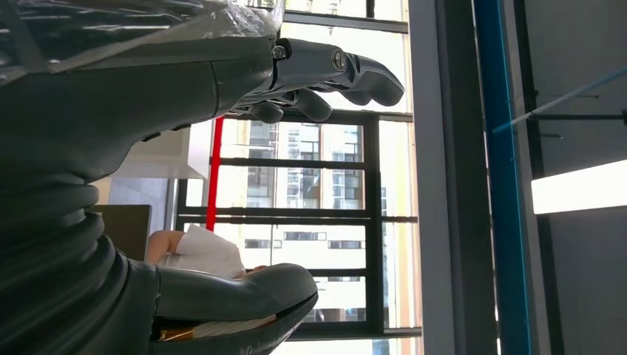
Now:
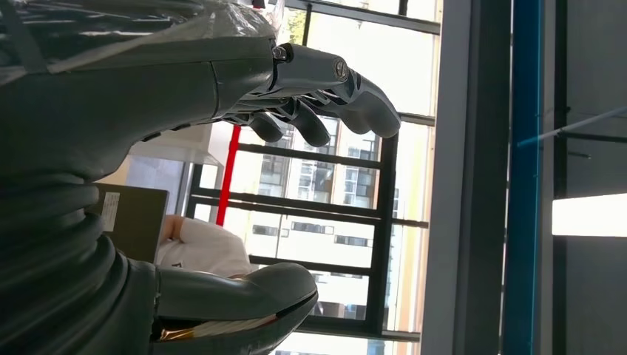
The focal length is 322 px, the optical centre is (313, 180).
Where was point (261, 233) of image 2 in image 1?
[253, 247]
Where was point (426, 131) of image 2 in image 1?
[406, 127]
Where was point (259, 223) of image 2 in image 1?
[251, 237]
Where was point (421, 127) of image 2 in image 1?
[400, 124]
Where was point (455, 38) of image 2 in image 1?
[423, 35]
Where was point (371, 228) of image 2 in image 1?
[362, 228]
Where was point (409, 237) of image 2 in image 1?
[401, 234]
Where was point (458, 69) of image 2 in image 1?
[429, 65]
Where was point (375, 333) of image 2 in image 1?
[377, 333]
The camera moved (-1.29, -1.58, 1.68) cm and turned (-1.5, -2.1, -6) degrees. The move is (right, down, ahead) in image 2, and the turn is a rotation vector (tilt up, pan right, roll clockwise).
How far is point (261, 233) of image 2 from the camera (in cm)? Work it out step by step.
In image 1: (253, 247)
Lens distortion: small
Corrected for the turn = (253, 247) rotated by (1.5, 2.1, 6) degrees = (259, 232)
Shift in x = 259 − 261 = -2 px, too small to triangulate
Estimated depth ≈ 326.5 cm
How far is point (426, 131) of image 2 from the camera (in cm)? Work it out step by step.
In image 1: (406, 127)
Lens distortion: small
Corrected for the turn = (406, 127) rotated by (1.5, 2.1, 6) degrees = (425, 128)
Shift in y = 128 − 131 = -3 px, too small to triangulate
Estimated depth ≈ 333.6 cm
